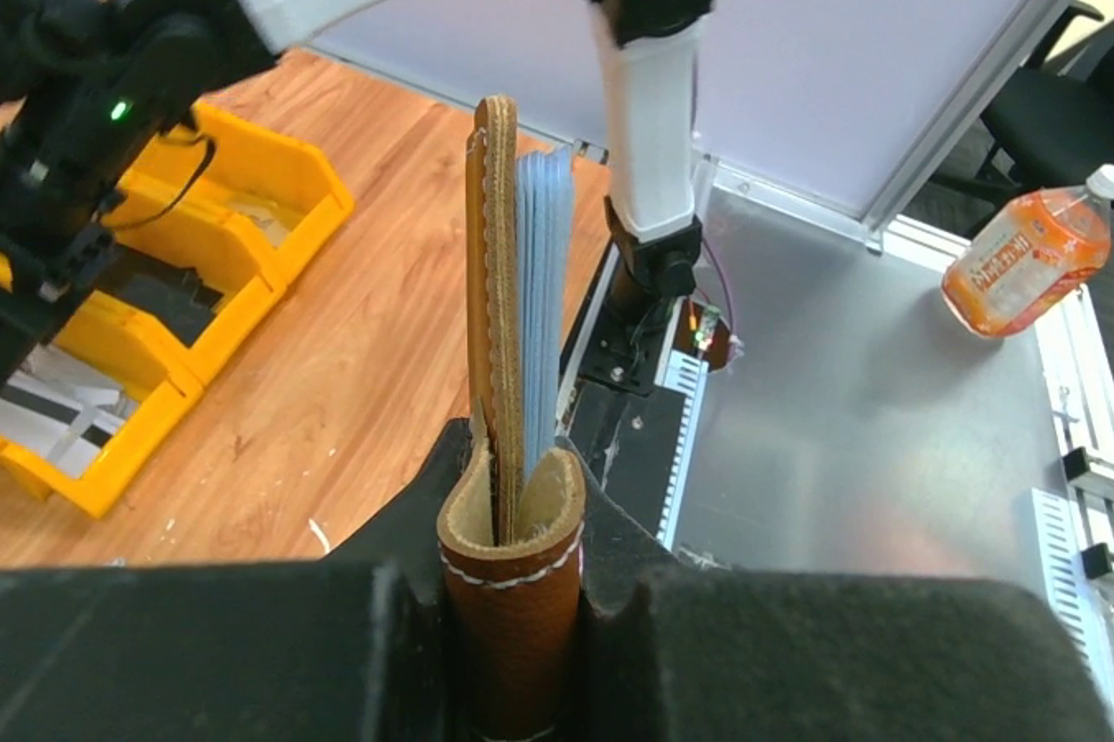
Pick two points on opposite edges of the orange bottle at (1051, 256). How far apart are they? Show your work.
Actual size ≈ 10.7 cm
Endpoints: (1009, 204), (1076, 287)
Size in pixels = √((1076 - 1009)² + (287 - 204)²) = 107 px
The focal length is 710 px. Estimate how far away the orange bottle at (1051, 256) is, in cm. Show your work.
Depth = focal length × actual size / size in pixels = 710 × 10.7 / 107 = 71.0 cm
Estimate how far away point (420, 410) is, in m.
0.60
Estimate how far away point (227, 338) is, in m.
0.57
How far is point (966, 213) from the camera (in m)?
2.41
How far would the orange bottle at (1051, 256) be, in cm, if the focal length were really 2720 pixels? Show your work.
Depth = focal length × actual size / size in pixels = 2720 × 10.7 / 107 = 272.0 cm
